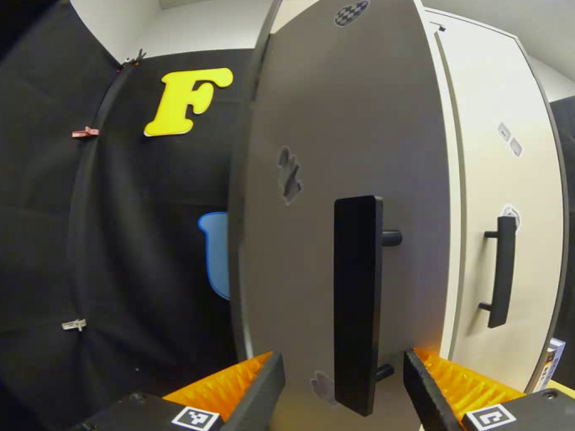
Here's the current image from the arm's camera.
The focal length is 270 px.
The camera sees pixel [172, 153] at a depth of 801 millimetres.
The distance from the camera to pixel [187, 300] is 787 millimetres.
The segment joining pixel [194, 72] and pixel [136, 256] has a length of 750 millimetres.
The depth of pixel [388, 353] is 142 millimetres.
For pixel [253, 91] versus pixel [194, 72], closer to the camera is pixel [253, 91].
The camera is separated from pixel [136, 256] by 764 millimetres.
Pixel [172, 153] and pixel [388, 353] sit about 858 millimetres from each other.
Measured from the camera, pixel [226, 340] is 791 millimetres away.
